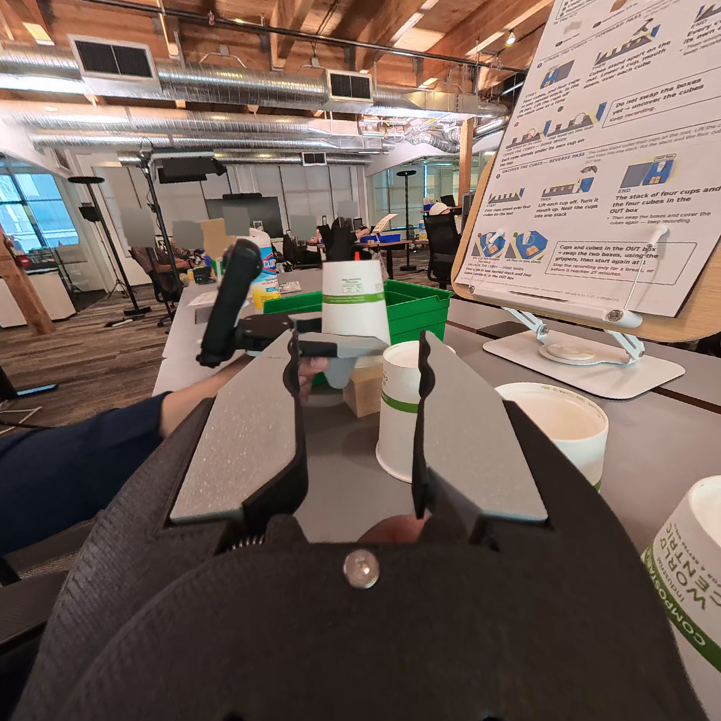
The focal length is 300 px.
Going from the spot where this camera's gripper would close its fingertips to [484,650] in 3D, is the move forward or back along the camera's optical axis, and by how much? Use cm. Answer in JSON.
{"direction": "back", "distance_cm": 11.1}

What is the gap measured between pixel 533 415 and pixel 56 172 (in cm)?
766.2

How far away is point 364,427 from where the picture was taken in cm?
35.7

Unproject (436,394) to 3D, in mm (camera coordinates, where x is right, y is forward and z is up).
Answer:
(24, 94, -10)

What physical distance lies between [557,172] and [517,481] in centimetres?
46.8

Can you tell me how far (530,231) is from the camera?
0.407 m

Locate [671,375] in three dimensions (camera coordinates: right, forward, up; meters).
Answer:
(0.409, 0.398, -0.020)

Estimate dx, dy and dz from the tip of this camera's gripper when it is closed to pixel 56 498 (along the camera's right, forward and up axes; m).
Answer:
(-0.254, 0.101, -0.130)

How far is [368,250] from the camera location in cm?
481.3

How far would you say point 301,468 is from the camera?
0.075m

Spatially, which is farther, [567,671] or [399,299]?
[399,299]

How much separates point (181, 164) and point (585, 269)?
1.740m

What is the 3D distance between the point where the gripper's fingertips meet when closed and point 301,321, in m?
0.214

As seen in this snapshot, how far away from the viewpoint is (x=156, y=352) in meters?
3.079

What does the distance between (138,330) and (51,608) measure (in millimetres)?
4474

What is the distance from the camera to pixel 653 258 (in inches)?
11.69

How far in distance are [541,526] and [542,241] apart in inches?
16.95

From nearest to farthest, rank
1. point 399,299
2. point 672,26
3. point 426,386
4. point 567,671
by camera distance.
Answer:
point 567,671 → point 426,386 → point 672,26 → point 399,299

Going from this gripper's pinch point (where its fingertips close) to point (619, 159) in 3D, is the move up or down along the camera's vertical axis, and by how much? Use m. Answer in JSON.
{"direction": "up", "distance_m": 0.206}

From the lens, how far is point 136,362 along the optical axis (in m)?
2.890

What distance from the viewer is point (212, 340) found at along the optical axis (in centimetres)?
28.8

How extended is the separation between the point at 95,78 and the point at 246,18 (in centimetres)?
192.4

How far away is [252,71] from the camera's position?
144.70 inches

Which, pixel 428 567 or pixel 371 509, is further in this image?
pixel 371 509

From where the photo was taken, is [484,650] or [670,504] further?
[670,504]

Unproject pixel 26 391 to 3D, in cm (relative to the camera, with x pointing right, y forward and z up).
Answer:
(-261.3, 236.6, -24.2)

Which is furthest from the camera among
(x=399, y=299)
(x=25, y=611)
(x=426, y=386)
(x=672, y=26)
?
(x=399, y=299)
